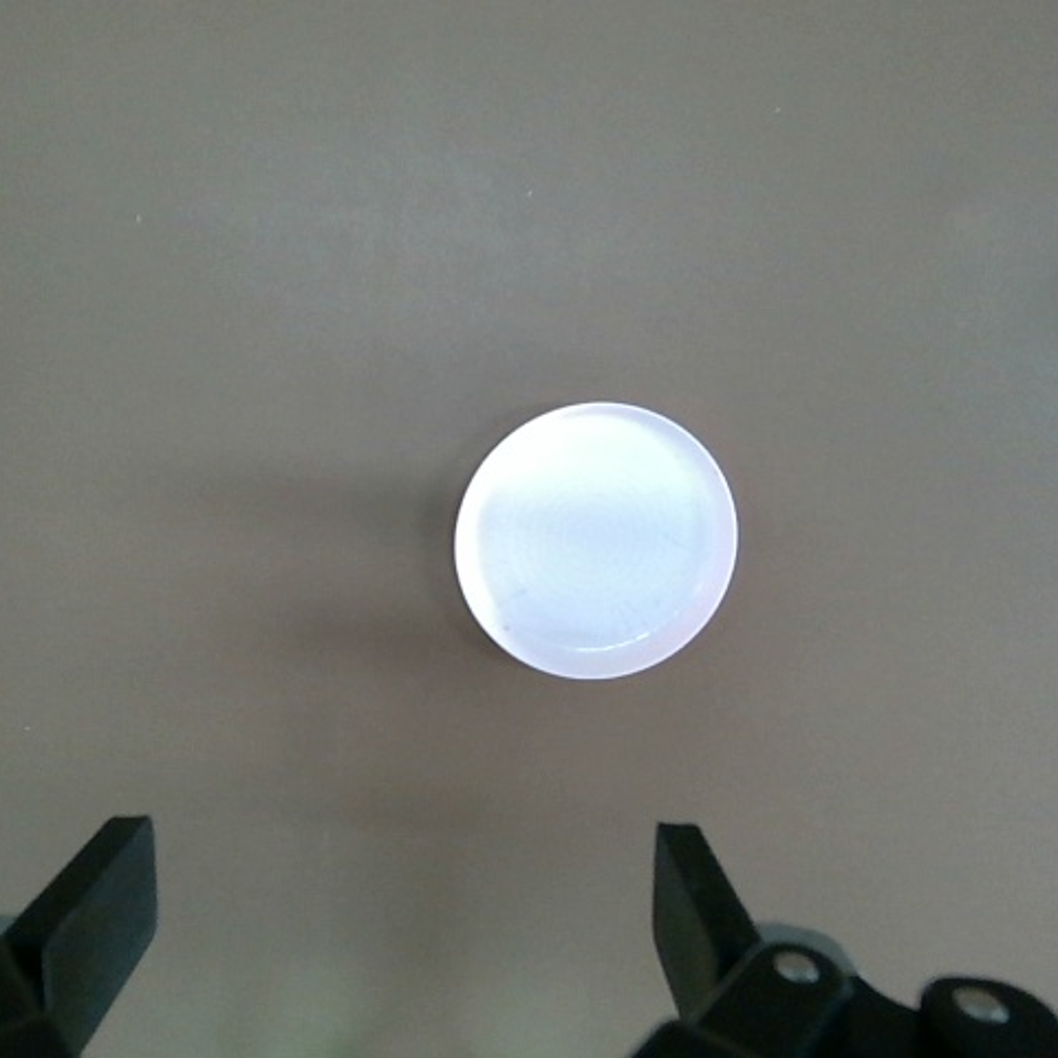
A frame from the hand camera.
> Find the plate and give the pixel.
596,536
